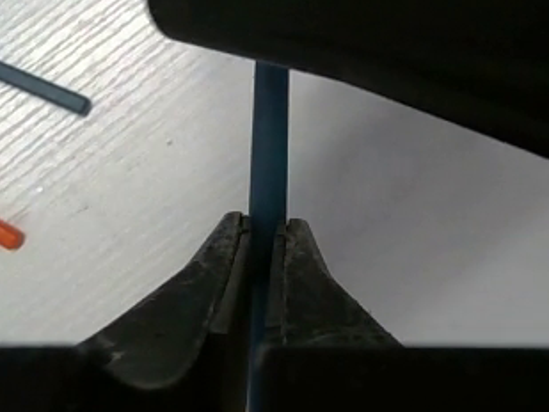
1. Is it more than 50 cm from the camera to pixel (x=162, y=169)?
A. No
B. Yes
A
